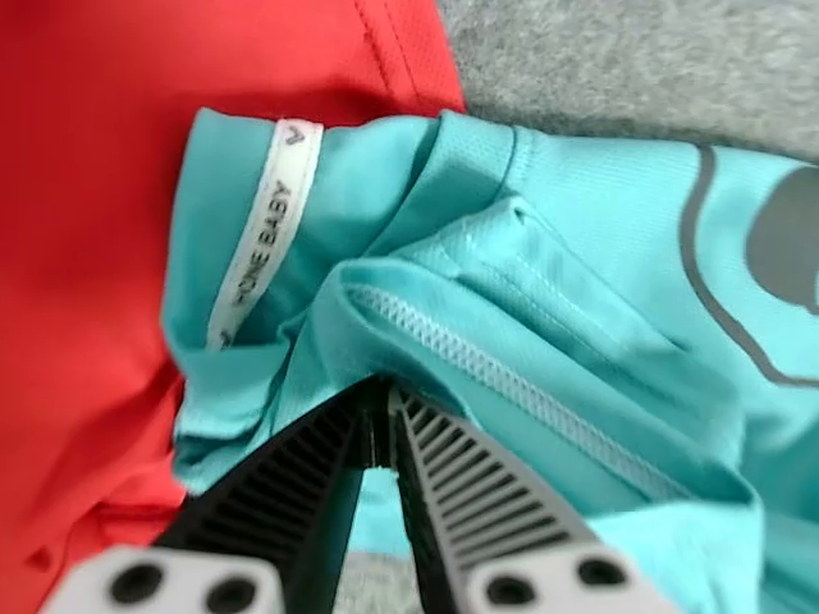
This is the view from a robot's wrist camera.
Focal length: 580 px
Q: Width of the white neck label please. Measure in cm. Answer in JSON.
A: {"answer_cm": 1.1}
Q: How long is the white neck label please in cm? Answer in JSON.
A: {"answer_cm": 5.6}
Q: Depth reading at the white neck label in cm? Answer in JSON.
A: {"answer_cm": 13.5}
